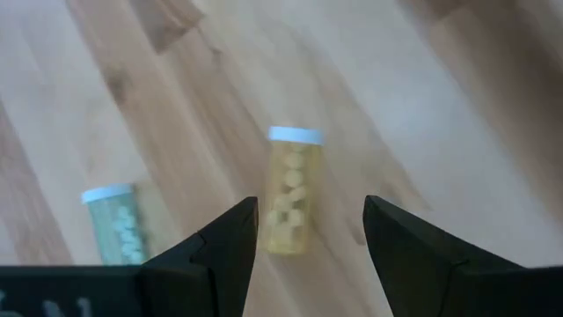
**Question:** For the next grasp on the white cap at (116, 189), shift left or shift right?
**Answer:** Looks like left.

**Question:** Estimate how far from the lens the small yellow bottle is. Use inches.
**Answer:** Approximately 6.1 inches.

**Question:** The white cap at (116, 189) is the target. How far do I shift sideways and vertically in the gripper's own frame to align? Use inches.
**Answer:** It's 4.4 inches left and 0.9 inches down.

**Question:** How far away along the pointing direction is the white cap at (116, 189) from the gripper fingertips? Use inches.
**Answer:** 2.3 inches forward.

